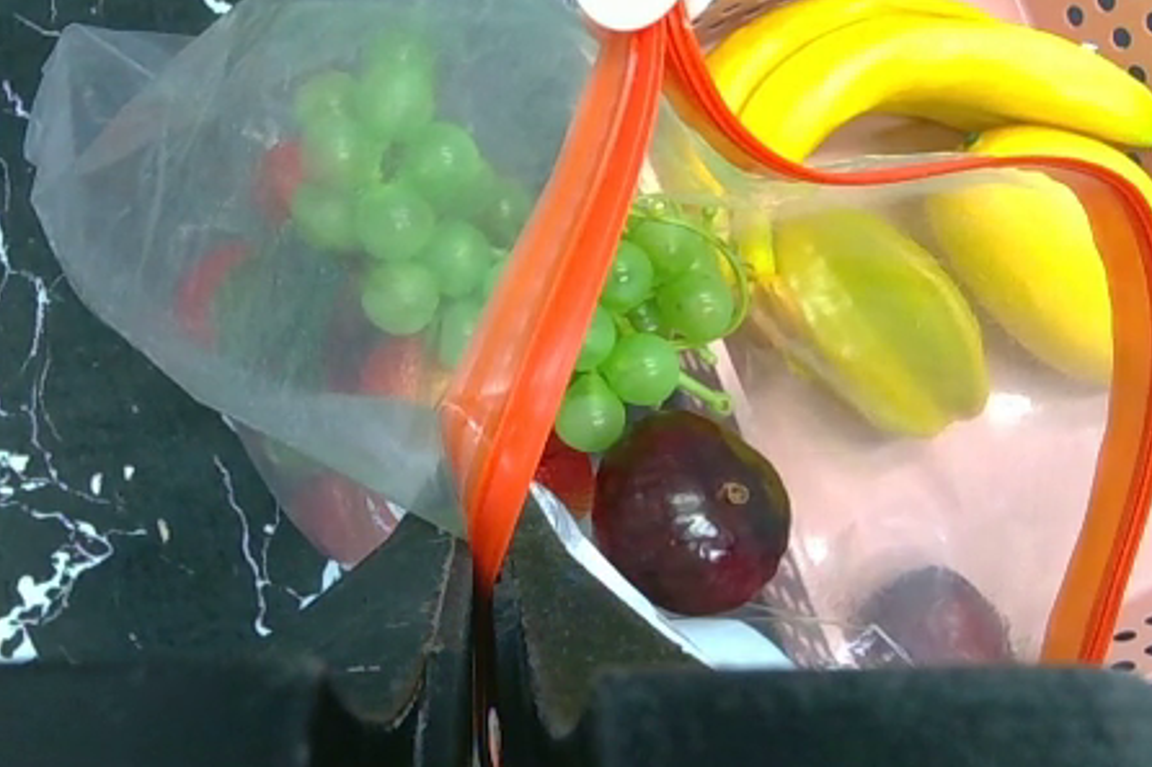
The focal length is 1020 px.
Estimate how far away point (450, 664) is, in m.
0.081
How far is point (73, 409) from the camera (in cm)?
35.6
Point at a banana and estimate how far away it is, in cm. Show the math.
Pixel: (902, 63)
Opposite edges: (756, 89), (1131, 76)
Size in the image = √((1131 - 756)² + (89 - 76)²) = 375 px
Physical size ≈ 12.8 cm
Depth = focal length · physical size / size in the image = 1020 · 12.8 / 375 = 34.8 cm
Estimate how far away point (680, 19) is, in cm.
10.7
